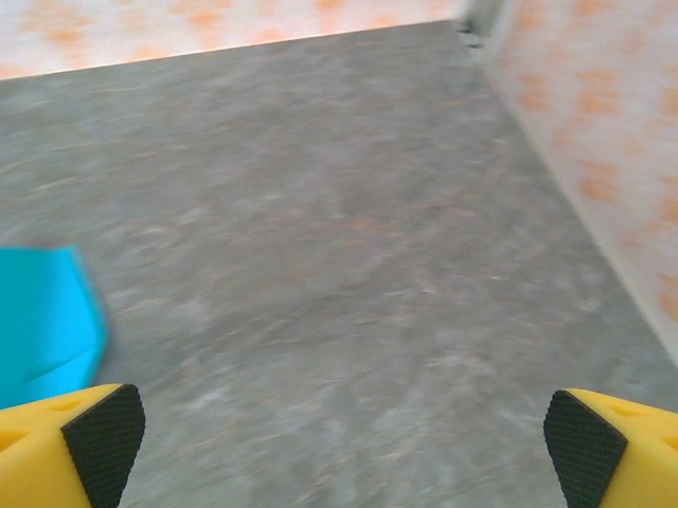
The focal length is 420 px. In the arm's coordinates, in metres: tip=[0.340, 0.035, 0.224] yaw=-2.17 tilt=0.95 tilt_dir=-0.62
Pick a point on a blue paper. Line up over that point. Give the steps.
Blue paper: at (53, 328)
Where the gripper would land: (335, 450)
Error right in the image ≈ -0.210 m
Error up in the image ≈ 0.079 m
Image right, in the arm's axes = (cos(yaw), sin(yaw)) = (cos(-2.17), sin(-2.17)) = (-0.564, -0.826)
Image up, in the arm's axes = (-sin(yaw), cos(yaw)) = (0.826, -0.564)
Move = error right · image right + error up · image up = -0.210 · (-0.564, -0.826) + 0.079 · (0.826, -0.564) = (0.184, 0.129) m
Goal = tip + move = (0.340, 0.035) + (0.184, 0.129) = (0.524, 0.164) m
Distance to move = √(0.184² + 0.129²) = 0.225 m
Lined up already (within 0.02 m)? 0.225 ≥ 0.02, so no
